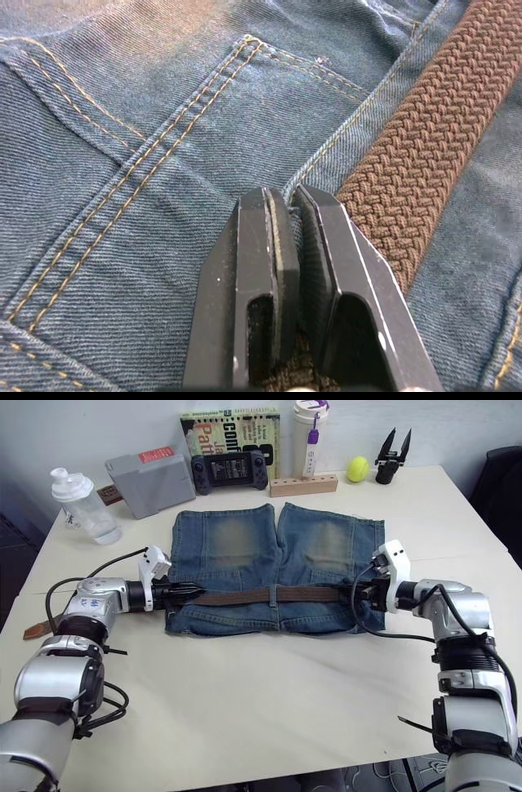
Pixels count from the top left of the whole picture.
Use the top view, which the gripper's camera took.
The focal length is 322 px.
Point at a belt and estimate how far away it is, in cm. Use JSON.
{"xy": [425, 155], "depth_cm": 10.3}
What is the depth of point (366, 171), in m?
0.098
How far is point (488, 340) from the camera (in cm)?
8.4
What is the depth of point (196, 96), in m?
0.118
